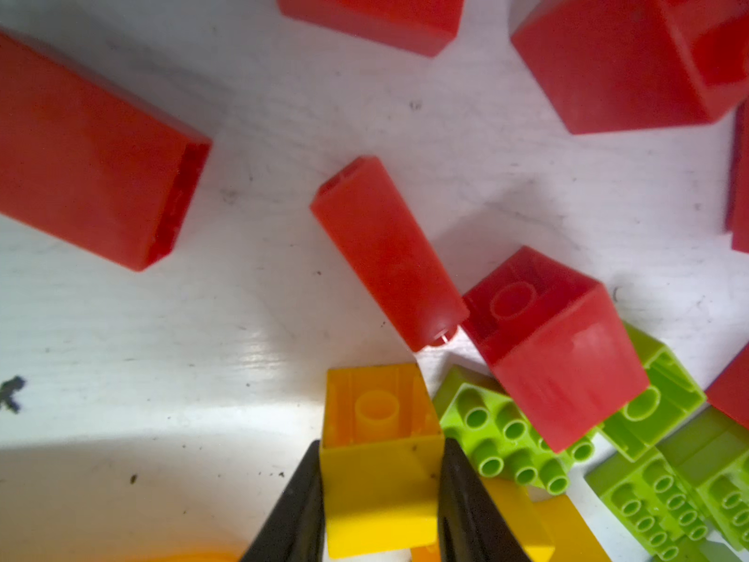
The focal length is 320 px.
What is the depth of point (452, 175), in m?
0.090
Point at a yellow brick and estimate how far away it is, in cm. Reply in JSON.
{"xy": [383, 438], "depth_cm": 8.3}
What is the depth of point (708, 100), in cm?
5.6
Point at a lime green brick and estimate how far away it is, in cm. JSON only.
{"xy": [639, 488], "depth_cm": 13.9}
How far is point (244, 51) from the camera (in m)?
0.074
